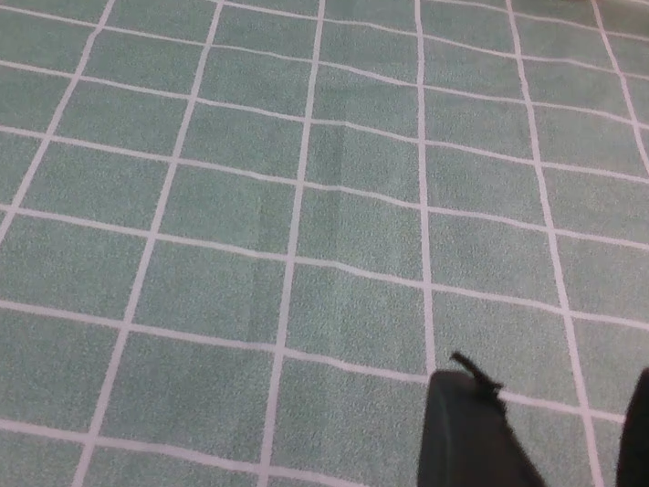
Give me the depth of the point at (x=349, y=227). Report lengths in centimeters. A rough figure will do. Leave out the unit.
30

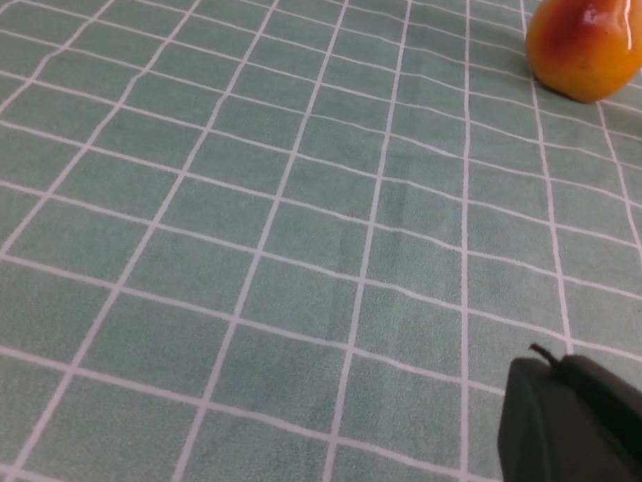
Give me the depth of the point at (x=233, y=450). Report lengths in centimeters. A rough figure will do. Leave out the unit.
21

